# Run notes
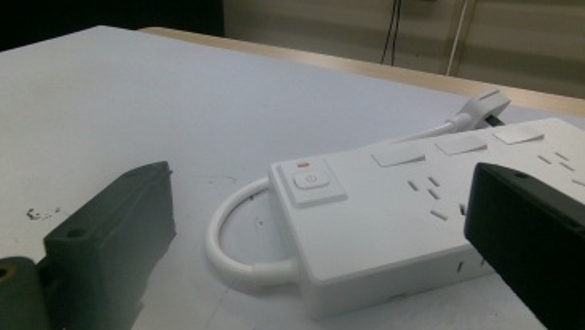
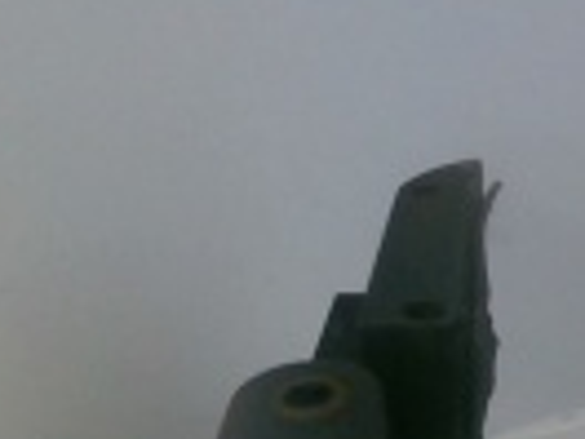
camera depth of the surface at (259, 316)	7.5 inches.
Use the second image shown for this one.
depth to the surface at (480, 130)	8.6 inches.
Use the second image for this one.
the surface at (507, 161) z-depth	8.2 inches.
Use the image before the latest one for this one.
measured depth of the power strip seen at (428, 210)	6.7 inches.
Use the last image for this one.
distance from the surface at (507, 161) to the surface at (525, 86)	1.1 inches.
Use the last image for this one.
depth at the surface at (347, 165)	8.6 inches.
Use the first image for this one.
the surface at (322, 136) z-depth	10.8 inches.
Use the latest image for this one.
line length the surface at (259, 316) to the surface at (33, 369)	1.6 inches.
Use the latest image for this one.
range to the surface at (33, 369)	7.5 inches.
